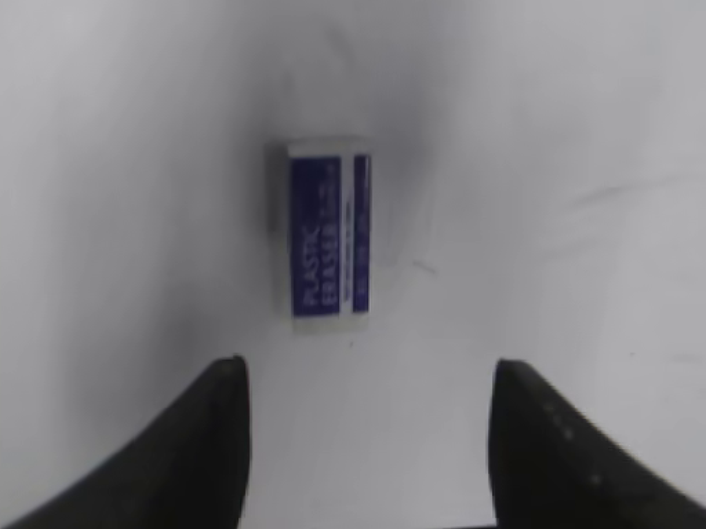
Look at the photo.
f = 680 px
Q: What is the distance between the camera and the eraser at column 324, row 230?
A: I'd say 6.4 inches.
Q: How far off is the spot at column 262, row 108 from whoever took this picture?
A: Roughly 6.1 inches.
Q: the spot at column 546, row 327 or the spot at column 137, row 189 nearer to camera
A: I'd say the spot at column 137, row 189.
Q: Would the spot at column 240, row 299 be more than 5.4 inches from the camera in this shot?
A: yes
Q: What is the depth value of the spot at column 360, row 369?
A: Roughly 7.6 inches.
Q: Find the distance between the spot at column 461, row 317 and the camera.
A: Approximately 7.5 inches.
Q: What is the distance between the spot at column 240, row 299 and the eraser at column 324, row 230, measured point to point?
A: It's about 1.3 inches.
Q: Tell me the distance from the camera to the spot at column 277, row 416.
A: The spot at column 277, row 416 sits about 7.7 inches away.
